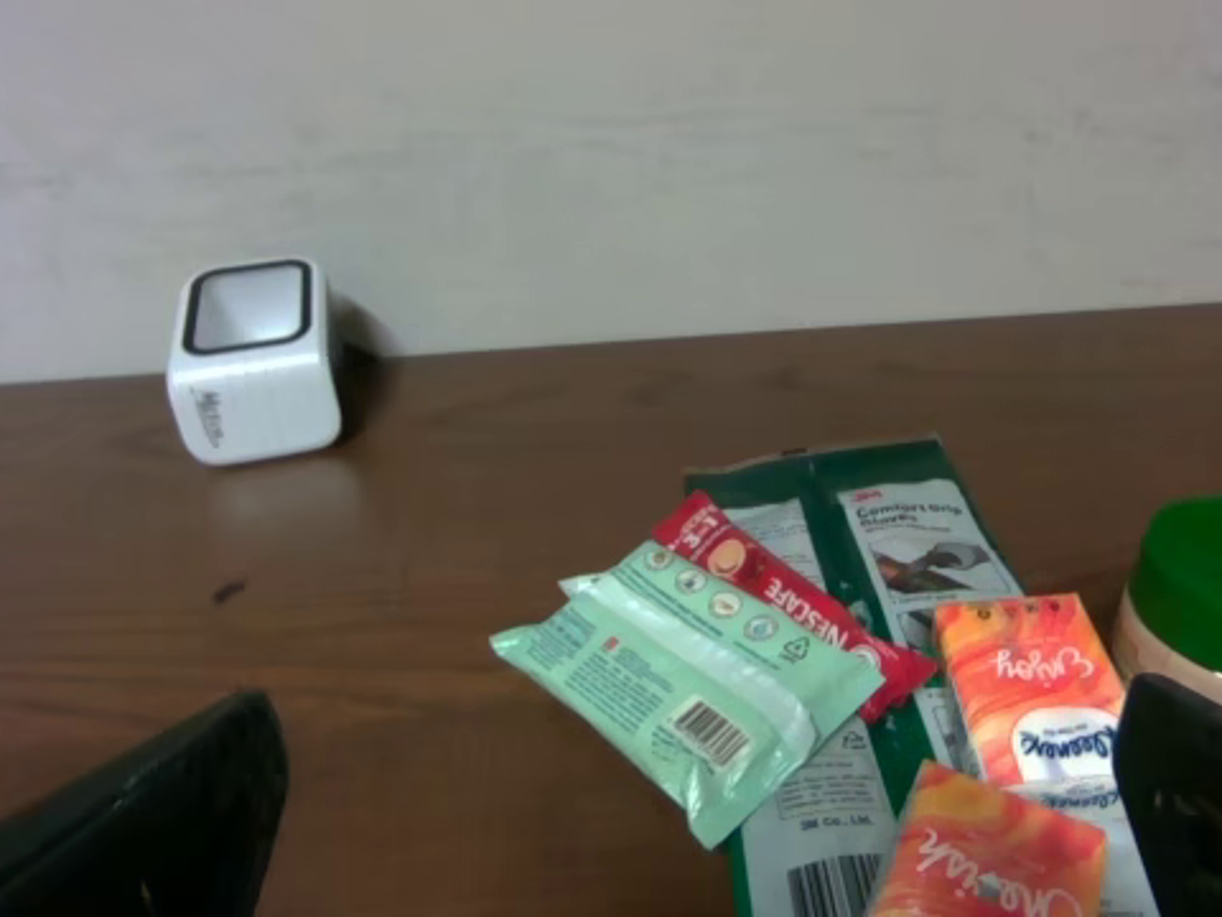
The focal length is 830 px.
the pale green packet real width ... 2.9 inches
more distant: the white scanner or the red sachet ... the white scanner
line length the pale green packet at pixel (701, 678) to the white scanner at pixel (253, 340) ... 14.0 inches
